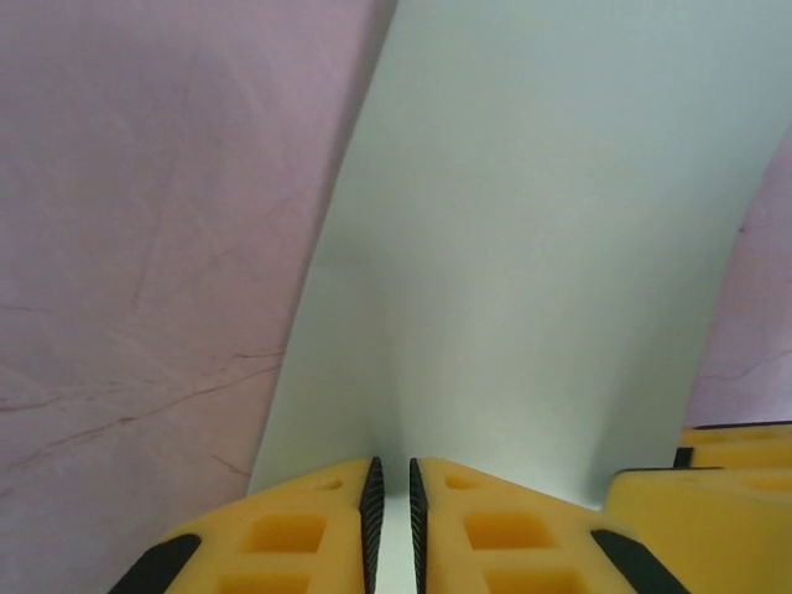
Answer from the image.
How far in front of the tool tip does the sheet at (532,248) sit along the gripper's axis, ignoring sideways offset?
That'd be 0.8 inches.
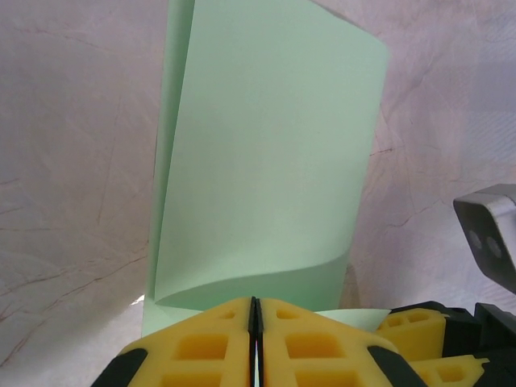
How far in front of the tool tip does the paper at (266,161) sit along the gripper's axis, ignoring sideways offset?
That'd be 1.7 inches.
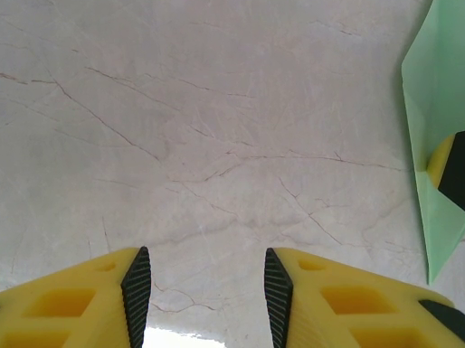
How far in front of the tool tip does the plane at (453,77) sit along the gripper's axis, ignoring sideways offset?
That'd be 7.1 inches.
